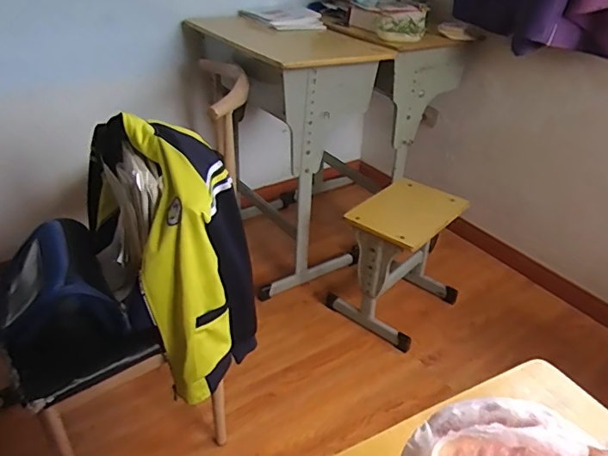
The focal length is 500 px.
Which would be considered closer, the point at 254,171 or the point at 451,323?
the point at 451,323

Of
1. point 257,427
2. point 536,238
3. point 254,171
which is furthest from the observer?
point 254,171

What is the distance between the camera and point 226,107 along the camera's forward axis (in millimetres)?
1210

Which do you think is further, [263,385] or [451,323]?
[451,323]

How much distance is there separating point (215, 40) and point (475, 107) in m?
0.873

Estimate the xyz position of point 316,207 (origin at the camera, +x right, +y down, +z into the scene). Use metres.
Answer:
(0.054, -0.087, 2.153)

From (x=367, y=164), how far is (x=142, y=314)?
1.618m

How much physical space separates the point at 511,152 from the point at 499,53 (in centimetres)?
33.0

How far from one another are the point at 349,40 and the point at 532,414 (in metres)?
1.538

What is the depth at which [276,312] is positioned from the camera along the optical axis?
163.7cm

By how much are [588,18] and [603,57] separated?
10.9cm

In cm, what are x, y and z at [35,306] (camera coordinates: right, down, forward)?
(-46.0, 13.5, 85.8)

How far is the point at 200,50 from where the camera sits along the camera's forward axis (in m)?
1.605

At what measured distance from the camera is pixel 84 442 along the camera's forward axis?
123.1cm

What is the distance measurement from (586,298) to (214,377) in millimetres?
1200

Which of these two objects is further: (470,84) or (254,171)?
(254,171)

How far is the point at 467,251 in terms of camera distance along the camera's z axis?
6.245 ft

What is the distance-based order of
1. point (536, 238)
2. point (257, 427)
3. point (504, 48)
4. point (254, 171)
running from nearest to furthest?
point (257, 427)
point (504, 48)
point (536, 238)
point (254, 171)

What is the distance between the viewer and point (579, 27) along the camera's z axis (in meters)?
1.332

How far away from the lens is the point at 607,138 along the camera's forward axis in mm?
1468

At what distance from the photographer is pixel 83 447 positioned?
48.23 inches

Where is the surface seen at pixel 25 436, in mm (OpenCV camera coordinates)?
(-668, 501, 1198)

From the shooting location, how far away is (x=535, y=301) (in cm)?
179.7
